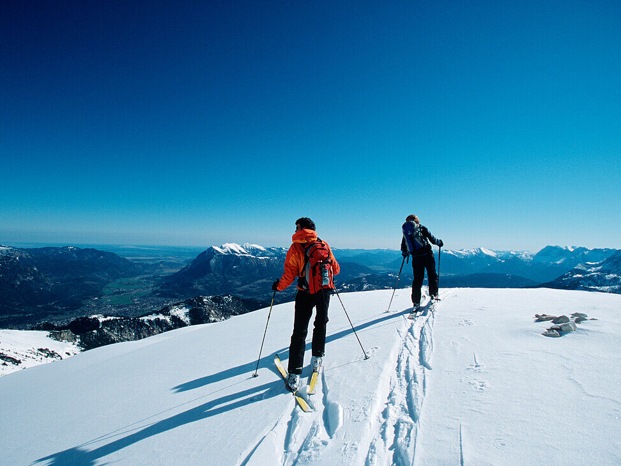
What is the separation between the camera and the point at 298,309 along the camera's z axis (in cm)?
542

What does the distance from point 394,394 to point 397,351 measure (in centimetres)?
165

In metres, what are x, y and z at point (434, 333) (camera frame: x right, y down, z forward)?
(3.14, 2.61, 6.86)

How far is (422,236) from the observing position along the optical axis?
9308 millimetres

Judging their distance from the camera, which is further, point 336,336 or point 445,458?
point 336,336

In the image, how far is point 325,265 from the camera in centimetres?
537

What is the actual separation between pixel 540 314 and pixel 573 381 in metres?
4.12

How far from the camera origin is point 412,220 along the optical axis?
9.58 m

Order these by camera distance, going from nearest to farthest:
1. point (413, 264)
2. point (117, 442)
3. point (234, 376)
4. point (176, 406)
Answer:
point (117, 442), point (176, 406), point (234, 376), point (413, 264)

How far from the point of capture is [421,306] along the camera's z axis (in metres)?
9.78

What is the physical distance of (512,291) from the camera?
12.5 meters

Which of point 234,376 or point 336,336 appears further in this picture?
point 336,336

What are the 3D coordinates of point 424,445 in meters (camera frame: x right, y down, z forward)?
(1.32, 2.50, 3.12)

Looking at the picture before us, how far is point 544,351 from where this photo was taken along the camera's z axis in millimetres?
5050

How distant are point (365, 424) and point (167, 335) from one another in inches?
555

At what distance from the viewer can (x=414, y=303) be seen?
9312mm

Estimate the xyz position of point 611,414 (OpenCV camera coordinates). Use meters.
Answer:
(3.42, 2.09, 3.19)

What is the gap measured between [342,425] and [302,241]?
318cm

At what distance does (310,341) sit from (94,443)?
16.4 feet

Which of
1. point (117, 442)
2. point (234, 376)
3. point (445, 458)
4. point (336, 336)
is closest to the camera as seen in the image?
point (445, 458)

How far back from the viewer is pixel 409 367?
16.9 ft

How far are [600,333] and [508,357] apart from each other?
6.88 ft

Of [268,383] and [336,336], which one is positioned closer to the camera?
[268,383]
